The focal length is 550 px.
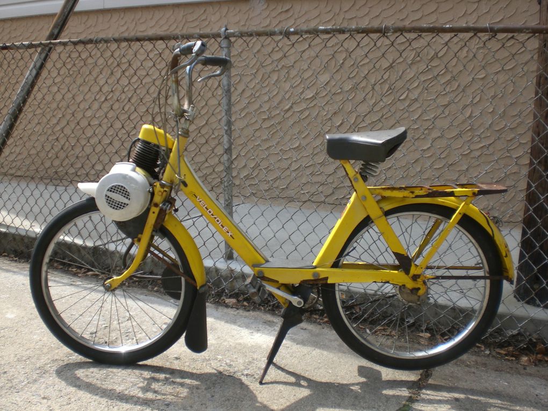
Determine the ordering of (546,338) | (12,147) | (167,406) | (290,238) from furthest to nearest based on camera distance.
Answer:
1. (12,147)
2. (290,238)
3. (546,338)
4. (167,406)

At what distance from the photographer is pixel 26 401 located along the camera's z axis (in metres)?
2.48

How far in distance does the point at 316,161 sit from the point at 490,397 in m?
2.95

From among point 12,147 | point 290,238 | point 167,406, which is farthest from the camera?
point 12,147

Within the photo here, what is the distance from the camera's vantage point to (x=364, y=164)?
2.59 metres

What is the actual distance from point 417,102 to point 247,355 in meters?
2.90

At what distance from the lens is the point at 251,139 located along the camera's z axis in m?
5.38

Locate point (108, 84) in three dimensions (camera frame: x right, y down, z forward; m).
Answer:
(-1.63, -1.20, 5.43)

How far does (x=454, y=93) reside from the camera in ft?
15.4

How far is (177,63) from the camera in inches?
101

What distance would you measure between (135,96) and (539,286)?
431 cm

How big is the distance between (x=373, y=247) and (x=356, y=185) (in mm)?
1792

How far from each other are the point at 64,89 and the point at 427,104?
161 inches

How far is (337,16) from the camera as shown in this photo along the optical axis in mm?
4973

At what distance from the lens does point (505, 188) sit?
2518mm

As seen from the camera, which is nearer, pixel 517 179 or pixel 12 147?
pixel 517 179

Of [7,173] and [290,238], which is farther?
[7,173]

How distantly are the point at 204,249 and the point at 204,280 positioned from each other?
4.91 feet

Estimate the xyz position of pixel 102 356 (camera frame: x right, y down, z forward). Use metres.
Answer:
(-0.87, 0.77, 2.81)

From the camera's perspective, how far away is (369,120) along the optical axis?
4.96 m

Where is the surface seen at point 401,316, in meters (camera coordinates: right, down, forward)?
(0.76, 0.67, 3.31)

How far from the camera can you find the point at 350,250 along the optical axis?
270 centimetres

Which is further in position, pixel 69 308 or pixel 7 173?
pixel 7 173
